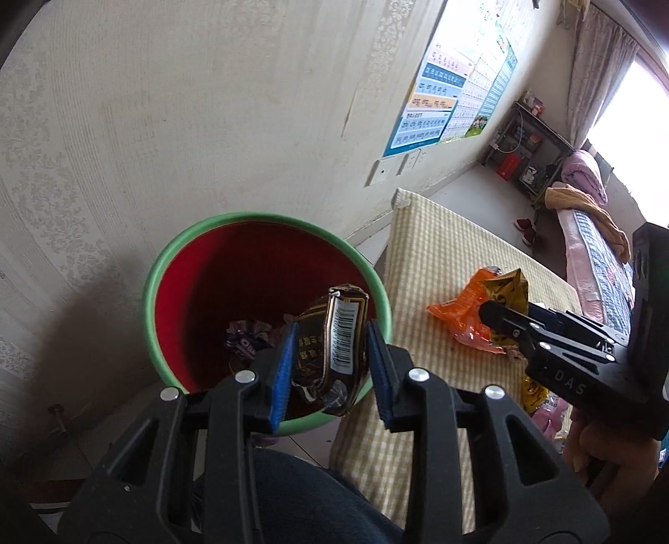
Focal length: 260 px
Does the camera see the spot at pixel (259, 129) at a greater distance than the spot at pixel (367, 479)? yes
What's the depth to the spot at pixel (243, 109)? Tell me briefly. It's 267 millimetres away.
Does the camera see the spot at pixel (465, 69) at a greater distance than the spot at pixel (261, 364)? yes
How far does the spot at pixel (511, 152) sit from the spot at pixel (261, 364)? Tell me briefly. Around 2629 millimetres, point to point.
